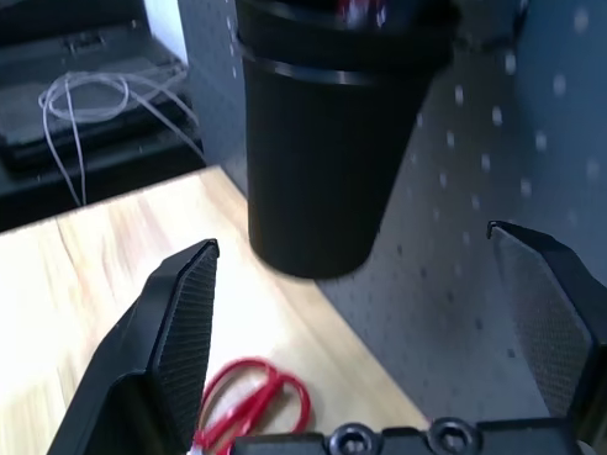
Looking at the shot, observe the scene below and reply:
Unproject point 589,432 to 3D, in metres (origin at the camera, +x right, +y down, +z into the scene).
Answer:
(0.052, 0.037, 0.086)

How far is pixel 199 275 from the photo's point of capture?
11.5cm

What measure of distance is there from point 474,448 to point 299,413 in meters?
0.335

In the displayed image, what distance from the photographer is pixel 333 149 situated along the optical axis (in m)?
0.181

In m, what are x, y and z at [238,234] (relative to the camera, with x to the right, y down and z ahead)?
(-0.069, 0.008, 0.530)

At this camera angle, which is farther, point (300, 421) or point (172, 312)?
point (300, 421)

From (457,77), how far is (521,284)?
0.129 metres

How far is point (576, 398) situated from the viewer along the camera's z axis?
83 mm

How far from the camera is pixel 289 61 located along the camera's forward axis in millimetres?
164

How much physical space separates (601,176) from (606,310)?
0.354 ft

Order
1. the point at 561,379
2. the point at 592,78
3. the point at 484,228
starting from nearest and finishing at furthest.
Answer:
the point at 561,379 < the point at 592,78 < the point at 484,228

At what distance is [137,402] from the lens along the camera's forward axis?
0.085 metres

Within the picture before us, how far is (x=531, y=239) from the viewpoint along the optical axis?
109 millimetres

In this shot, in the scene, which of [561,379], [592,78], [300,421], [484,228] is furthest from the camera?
[300,421]

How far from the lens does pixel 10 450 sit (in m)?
0.355

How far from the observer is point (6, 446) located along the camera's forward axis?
35.6cm

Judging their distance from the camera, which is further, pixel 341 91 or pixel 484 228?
pixel 484 228

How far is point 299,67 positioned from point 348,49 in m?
0.019

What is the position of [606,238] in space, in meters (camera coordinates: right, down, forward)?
(0.115, 0.004, 0.178)

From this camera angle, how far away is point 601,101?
6.27 inches

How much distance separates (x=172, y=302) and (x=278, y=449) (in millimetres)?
44
